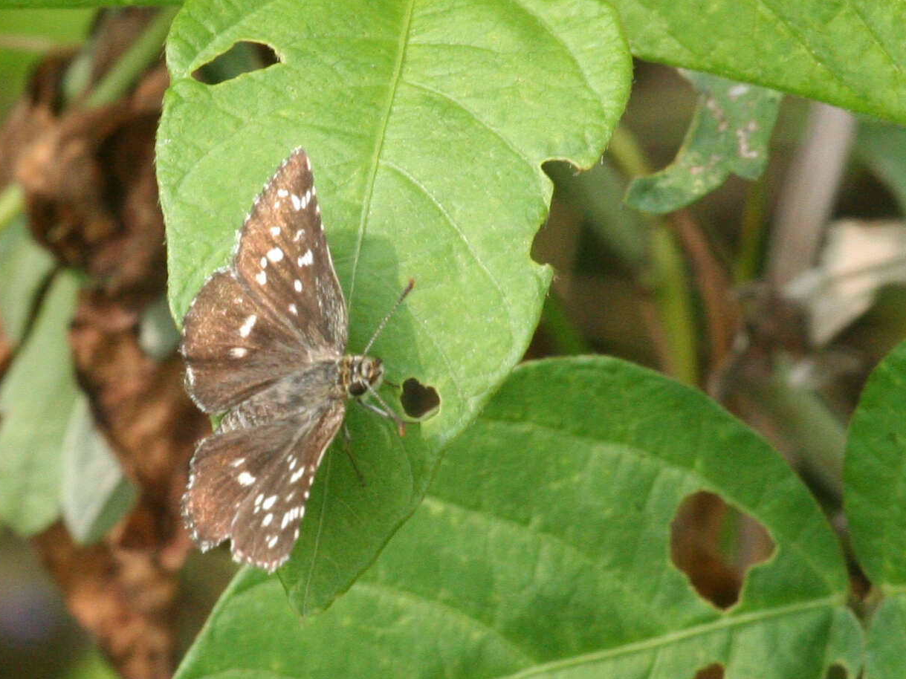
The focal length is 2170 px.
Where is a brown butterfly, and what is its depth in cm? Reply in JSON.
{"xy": [269, 375], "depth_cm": 15.5}
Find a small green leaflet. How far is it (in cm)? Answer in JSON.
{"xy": [35, 419], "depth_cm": 18.9}
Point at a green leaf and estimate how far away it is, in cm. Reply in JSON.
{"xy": [516, 654], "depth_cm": 14.8}
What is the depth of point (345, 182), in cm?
12.8
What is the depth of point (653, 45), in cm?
13.5
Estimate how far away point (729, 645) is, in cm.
15.1
